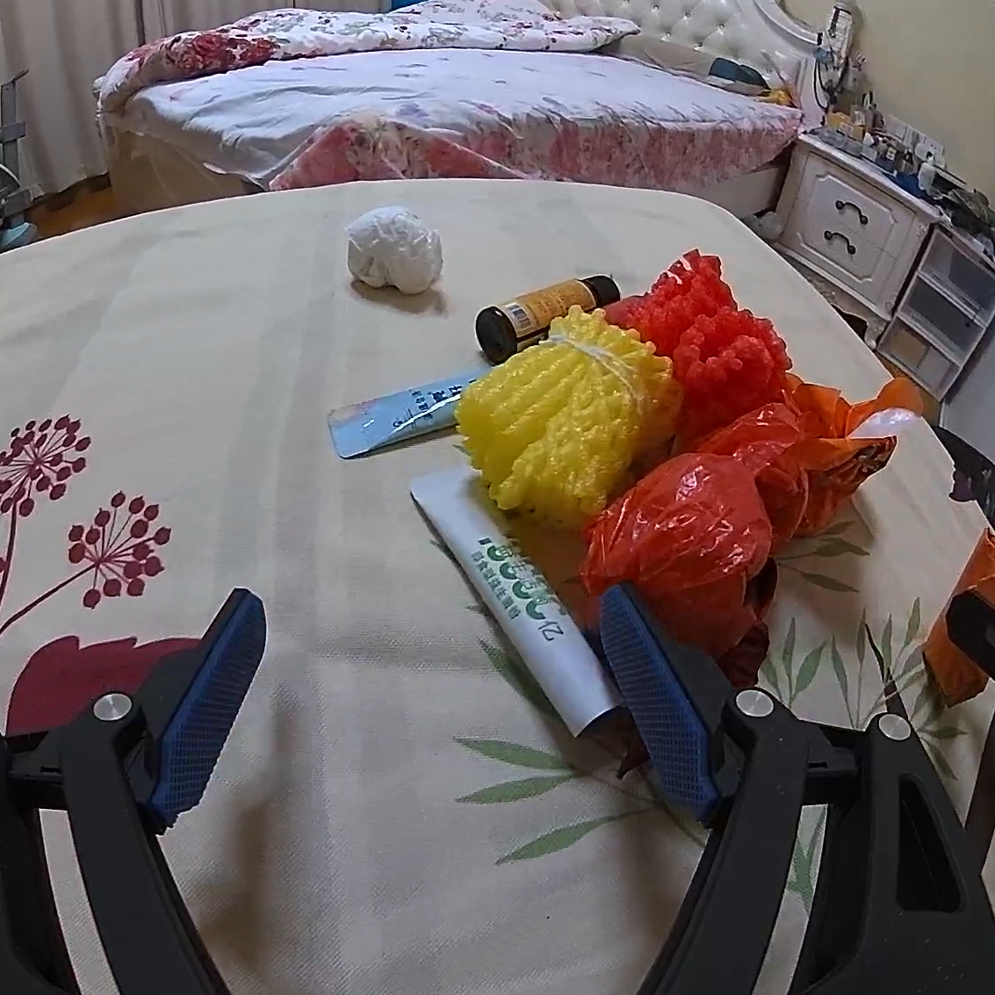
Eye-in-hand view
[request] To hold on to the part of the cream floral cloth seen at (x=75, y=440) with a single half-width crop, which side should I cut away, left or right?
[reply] right
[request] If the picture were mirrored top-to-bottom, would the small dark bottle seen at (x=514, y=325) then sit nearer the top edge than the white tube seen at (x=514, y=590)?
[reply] no
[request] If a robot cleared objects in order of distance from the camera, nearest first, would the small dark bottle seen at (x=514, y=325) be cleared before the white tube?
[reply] no
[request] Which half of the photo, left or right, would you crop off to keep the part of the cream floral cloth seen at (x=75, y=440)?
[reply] right
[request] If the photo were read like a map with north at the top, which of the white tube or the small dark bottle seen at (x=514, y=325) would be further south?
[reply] the white tube
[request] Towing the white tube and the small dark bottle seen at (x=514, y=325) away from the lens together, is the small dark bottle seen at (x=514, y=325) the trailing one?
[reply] no
